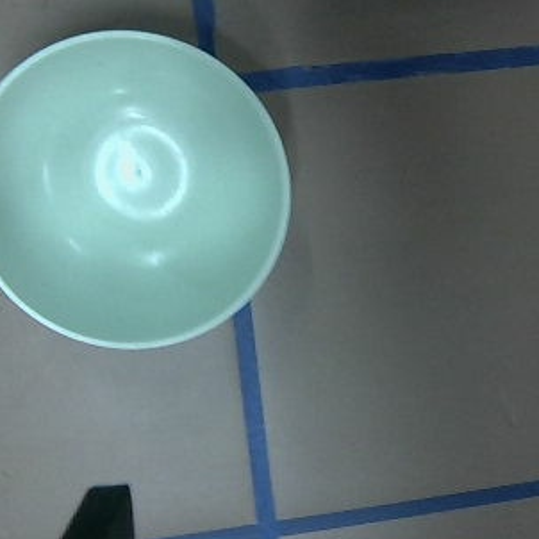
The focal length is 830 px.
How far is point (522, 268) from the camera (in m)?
0.444
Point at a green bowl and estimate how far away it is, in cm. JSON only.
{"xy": [127, 170], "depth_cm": 40.0}
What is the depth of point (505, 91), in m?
0.423
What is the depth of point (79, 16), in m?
0.390
